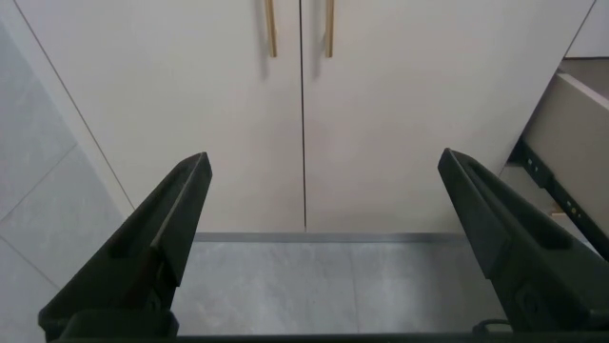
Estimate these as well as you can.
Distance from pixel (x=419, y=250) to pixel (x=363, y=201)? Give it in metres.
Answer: Straight line: 0.281 metres.
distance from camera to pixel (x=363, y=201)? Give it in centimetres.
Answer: Close to 68.1 centimetres.
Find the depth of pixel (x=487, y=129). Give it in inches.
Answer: About 21.7 inches.
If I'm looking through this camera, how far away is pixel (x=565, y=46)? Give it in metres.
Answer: 0.450 metres, roughly.
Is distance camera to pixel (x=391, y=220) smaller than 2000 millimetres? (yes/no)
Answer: Yes
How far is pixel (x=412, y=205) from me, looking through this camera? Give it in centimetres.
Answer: Around 69.0 centimetres.
